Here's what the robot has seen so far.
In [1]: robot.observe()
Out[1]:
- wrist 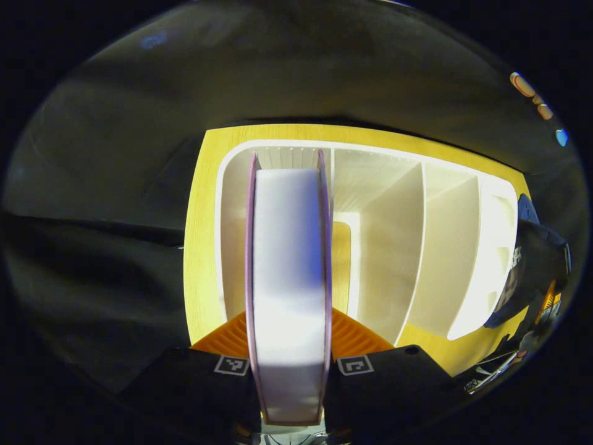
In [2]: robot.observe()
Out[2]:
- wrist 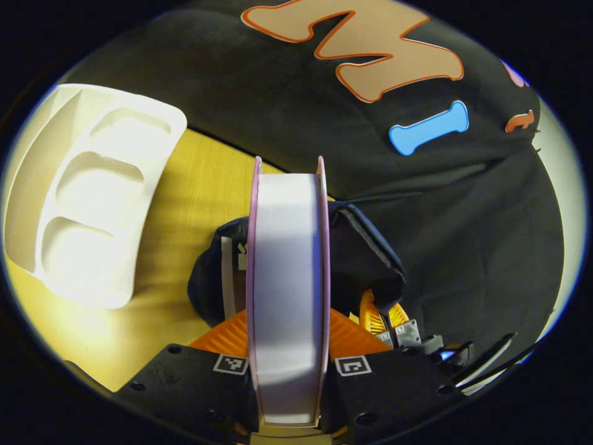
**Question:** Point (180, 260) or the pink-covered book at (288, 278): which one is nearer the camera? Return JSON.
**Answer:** {"answer": "pink-covered book at (288, 278)"}

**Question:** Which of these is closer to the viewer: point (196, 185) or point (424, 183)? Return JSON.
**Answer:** {"answer": "point (196, 185)"}

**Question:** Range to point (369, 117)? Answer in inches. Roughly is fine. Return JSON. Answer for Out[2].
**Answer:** {"answer_in": 14}

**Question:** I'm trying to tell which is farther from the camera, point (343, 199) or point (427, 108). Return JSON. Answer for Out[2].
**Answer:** {"answer": "point (343, 199)"}

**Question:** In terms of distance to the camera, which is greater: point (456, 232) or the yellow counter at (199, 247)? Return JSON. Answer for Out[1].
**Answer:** {"answer": "yellow counter at (199, 247)"}

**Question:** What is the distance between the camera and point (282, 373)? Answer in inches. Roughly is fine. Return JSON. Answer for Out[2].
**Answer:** {"answer_in": 3}

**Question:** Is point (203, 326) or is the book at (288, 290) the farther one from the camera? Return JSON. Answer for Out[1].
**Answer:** {"answer": "point (203, 326)"}

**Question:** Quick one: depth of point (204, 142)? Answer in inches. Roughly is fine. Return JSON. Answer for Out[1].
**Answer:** {"answer_in": 13}

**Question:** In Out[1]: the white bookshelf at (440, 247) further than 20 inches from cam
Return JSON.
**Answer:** {"answer": false}

